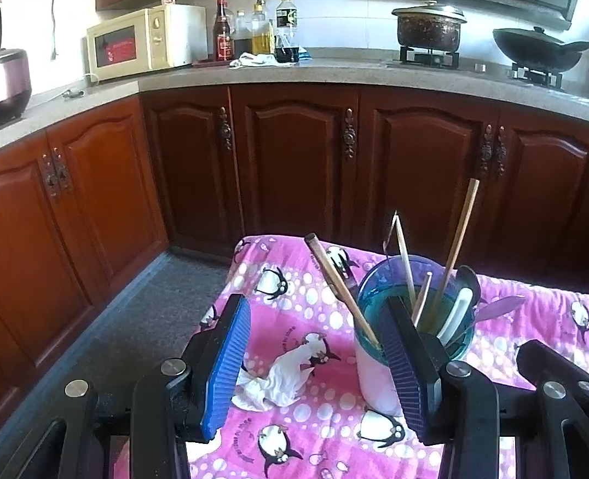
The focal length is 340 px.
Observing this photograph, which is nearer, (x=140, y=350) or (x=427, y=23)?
(x=427, y=23)

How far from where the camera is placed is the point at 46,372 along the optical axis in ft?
2.73

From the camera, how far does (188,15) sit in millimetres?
1173

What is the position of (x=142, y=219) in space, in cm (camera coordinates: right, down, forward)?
(-60.4, -7.4, 124.0)

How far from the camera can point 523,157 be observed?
2.560 feet

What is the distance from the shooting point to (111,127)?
3.248 feet

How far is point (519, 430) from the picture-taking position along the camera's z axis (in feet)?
0.21

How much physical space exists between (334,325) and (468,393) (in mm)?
372

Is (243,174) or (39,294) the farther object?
(243,174)

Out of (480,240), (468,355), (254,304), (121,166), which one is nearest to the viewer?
(468,355)

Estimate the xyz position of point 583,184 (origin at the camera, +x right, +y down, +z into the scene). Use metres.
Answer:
(0.876, -0.158, 0.735)

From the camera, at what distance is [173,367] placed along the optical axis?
0.282 ft

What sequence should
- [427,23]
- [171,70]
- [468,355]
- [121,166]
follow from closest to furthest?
[468,355], [427,23], [121,166], [171,70]

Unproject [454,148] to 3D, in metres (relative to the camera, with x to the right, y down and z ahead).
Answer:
(0.447, -0.253, 0.848)

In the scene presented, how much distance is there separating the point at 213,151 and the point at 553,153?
3.567 feet

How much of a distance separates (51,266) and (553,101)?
153.6 cm

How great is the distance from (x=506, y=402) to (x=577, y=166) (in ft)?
3.43

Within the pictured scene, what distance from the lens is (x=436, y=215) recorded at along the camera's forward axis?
978 mm

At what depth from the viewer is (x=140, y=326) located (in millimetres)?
1134

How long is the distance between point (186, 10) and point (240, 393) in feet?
4.80

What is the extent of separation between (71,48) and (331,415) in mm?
1750

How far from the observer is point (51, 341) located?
2.839ft

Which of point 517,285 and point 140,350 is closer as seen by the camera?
point 517,285
